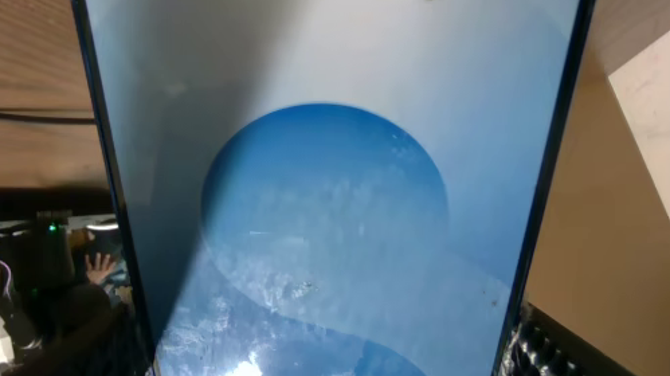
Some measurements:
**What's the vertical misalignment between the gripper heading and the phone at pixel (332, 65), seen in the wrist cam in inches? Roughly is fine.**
up by 2 in

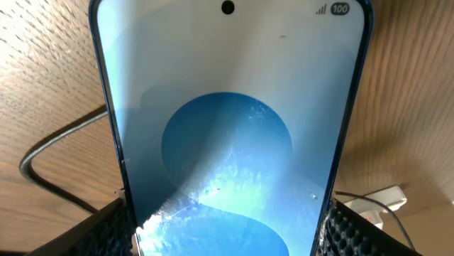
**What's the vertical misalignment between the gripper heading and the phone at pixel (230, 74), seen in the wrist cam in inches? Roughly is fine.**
up by 2 in

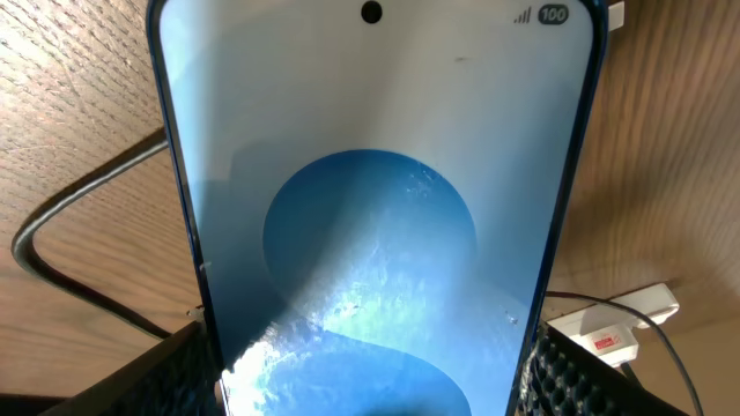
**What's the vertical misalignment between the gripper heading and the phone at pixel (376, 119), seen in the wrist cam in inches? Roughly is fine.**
up by 2 in

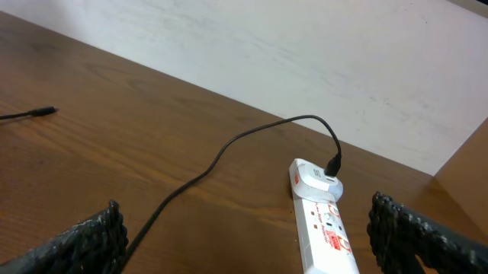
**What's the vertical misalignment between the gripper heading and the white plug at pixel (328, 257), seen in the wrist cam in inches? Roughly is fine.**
down by 7 in

